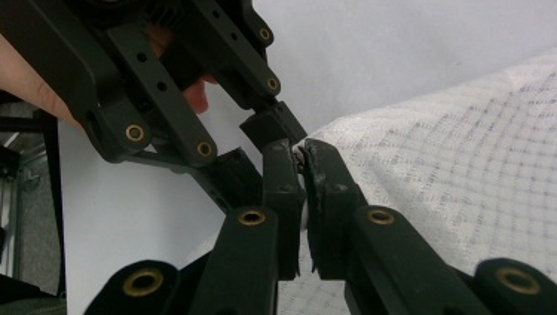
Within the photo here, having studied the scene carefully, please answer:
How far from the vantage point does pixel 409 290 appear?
5.1 cm

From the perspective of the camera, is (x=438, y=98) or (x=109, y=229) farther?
(x=109, y=229)

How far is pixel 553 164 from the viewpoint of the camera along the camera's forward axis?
140mm

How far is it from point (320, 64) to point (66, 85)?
0.140 metres

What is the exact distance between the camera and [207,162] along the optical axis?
0.111 m

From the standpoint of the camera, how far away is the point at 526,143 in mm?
147

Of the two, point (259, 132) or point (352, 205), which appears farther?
point (259, 132)

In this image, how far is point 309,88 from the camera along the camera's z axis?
0.195 meters

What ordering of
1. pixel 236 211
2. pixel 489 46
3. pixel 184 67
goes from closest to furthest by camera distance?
pixel 236 211, pixel 184 67, pixel 489 46

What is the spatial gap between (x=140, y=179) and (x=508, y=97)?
209 millimetres

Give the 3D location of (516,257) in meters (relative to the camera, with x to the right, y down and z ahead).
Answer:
(0.095, 0.040, 0.128)

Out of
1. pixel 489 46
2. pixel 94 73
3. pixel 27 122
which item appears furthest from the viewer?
pixel 27 122

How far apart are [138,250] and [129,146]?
0.330 feet

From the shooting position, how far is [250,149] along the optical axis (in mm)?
188

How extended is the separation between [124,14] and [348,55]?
13.1 centimetres

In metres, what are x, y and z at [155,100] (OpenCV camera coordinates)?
(-0.040, -0.019, 0.105)

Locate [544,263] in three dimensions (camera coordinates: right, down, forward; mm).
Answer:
(104, 42, 125)

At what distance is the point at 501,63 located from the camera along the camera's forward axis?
0.168m

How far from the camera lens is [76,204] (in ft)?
0.674

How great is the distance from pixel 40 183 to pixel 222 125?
3.997 ft

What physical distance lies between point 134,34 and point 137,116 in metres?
0.028

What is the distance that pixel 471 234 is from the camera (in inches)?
5.38

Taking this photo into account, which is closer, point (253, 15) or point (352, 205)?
point (352, 205)
